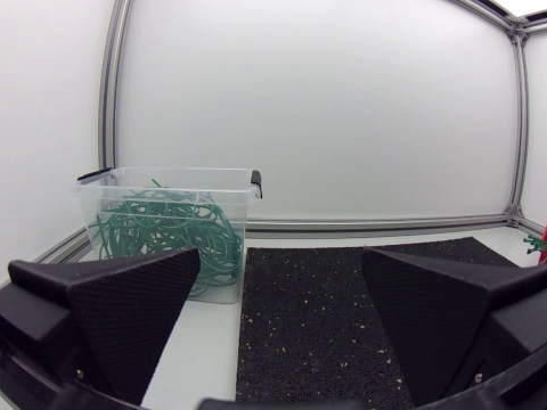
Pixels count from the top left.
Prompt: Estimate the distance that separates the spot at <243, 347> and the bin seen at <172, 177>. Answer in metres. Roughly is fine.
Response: Approx. 0.33 m

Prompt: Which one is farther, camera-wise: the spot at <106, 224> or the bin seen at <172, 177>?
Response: The bin seen at <172, 177>

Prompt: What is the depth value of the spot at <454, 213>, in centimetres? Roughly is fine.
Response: Approx. 68 cm

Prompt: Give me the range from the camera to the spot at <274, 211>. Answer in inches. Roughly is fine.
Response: Approx. 26 in

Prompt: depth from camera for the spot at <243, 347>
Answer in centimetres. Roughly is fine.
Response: Approx. 26 cm

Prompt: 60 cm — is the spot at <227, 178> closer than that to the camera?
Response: Yes

